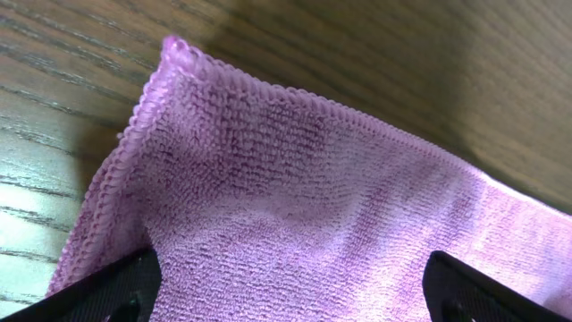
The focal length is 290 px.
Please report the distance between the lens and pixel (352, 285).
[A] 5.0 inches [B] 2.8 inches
A
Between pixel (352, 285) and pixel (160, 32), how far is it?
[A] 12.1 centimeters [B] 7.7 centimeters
A
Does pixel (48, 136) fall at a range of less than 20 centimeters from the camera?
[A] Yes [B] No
A
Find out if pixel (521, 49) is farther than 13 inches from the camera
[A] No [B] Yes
A
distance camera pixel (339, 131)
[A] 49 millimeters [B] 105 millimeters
B
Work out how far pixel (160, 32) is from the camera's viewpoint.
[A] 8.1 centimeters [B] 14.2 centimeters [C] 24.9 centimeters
A
